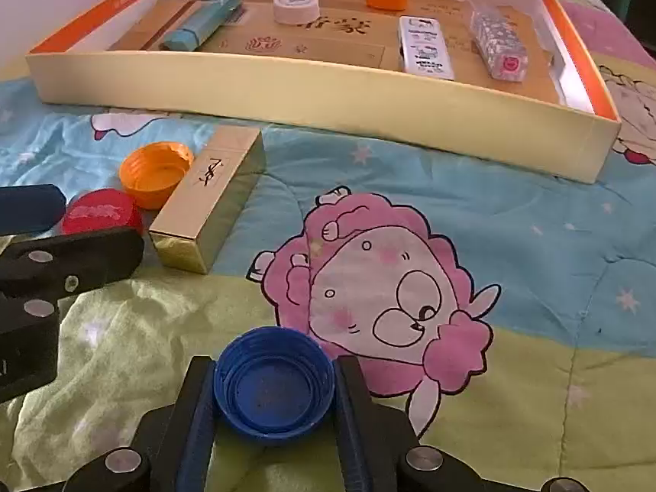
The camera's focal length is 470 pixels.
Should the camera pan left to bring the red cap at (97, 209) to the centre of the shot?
yes

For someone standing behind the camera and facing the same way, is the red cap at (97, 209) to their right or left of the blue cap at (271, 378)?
left

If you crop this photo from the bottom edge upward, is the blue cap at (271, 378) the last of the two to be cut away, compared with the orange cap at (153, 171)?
no

